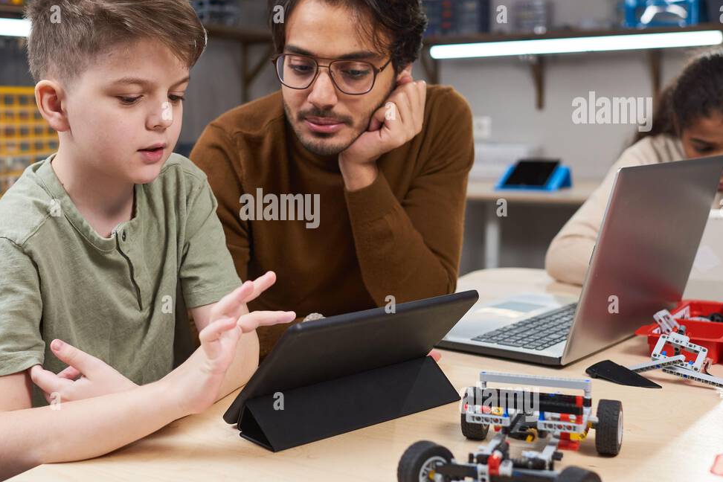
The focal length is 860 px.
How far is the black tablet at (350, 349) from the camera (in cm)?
82.2
